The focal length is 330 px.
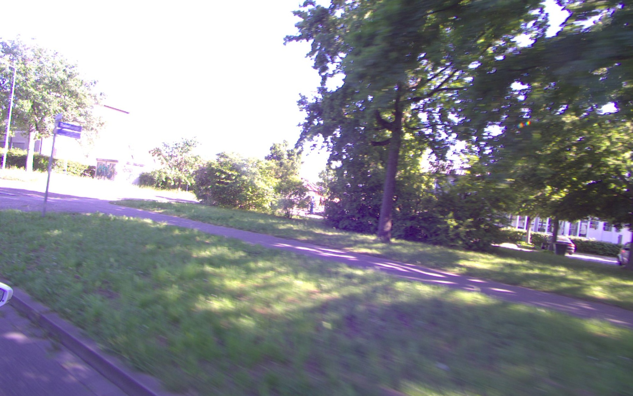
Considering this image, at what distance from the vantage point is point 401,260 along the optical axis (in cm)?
919

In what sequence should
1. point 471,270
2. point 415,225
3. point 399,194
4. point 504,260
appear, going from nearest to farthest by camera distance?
point 471,270 → point 504,260 → point 415,225 → point 399,194

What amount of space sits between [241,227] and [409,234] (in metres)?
7.90

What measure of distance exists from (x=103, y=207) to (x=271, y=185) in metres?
9.55

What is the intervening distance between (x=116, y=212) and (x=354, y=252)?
32.0 feet

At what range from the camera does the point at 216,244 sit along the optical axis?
7919 millimetres

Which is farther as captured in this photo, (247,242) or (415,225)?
(415,225)

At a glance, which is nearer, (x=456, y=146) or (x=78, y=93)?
(x=456, y=146)

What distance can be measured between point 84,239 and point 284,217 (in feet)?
41.8

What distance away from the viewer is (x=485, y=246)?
1417 centimetres

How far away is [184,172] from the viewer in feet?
123

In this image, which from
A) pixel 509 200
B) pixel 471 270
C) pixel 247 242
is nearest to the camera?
pixel 471 270

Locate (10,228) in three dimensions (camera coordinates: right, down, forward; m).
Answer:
(-6.42, 0.44, 6.78)

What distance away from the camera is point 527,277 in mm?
8372

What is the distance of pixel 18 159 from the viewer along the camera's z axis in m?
36.7

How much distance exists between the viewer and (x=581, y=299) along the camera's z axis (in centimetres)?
706

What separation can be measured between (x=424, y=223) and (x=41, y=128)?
3660cm

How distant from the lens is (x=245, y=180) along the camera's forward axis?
1973 centimetres

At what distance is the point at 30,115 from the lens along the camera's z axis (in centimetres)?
2742

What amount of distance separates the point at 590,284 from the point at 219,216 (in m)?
13.9

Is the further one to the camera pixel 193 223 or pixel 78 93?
pixel 78 93

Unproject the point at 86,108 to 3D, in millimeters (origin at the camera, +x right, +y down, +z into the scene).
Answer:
(-21569, -8792, 30350)

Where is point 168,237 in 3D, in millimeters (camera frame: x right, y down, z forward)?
(-3681, 727, 8037)
